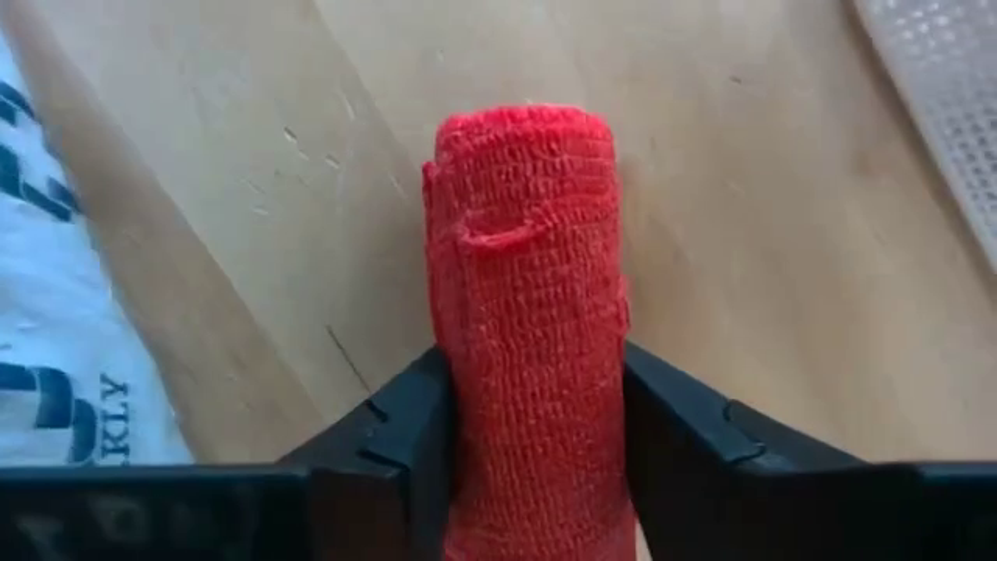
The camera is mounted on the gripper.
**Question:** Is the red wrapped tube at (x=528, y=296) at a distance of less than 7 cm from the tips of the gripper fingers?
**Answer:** Yes

